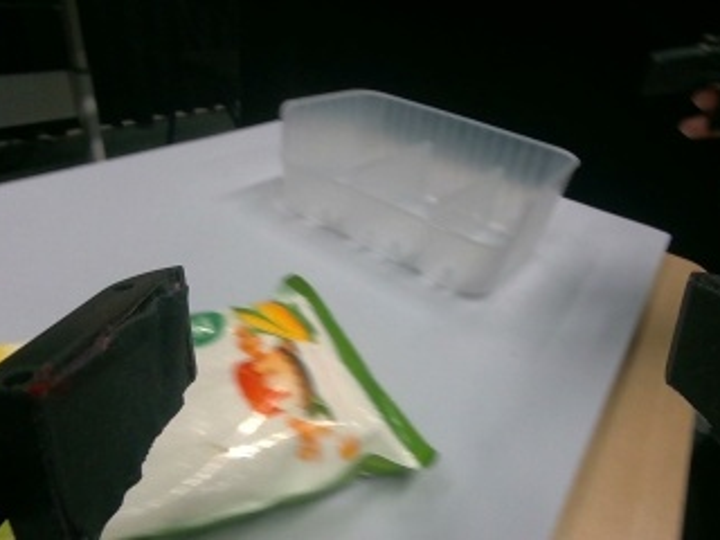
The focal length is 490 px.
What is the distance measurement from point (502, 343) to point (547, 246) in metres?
0.168

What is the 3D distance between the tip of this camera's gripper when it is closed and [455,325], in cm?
23.7

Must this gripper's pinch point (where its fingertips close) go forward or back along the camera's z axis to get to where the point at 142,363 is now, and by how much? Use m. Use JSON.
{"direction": "back", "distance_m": 0.037}

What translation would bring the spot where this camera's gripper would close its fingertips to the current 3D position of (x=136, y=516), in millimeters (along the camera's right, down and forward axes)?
(-94, 79, 60)

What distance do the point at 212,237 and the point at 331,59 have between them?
109.6 centimetres

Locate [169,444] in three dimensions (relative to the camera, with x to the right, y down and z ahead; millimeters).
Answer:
(-74, 68, 192)

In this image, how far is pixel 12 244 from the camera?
36.3 cm

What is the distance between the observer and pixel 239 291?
34.7cm

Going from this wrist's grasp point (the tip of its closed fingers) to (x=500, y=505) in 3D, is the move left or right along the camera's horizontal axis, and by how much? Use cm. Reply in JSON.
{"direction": "right", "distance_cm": 5.1}

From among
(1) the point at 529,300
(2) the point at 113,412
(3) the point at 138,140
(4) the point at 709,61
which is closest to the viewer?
(2) the point at 113,412

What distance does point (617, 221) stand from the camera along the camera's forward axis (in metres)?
0.528

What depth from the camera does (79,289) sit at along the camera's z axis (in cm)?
33.0

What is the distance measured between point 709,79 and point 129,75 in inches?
94.58

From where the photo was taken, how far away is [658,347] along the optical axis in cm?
36.5

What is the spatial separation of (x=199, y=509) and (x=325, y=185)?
27.7cm

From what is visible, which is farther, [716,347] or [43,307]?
[43,307]

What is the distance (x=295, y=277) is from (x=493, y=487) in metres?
0.165

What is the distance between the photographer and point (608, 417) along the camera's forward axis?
0.297 metres

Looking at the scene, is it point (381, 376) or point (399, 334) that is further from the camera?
point (399, 334)

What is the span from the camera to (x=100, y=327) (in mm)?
68

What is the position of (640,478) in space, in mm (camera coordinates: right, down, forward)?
(156, 116, 261)

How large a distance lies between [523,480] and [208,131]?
2.378 m

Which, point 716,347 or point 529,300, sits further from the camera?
point 529,300

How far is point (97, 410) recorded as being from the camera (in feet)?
0.213

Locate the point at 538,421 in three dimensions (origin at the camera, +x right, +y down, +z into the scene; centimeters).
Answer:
(10.3, 8.7, 27.4)

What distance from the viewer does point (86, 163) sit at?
6.381 ft

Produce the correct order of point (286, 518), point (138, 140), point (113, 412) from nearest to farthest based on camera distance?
point (113, 412), point (286, 518), point (138, 140)
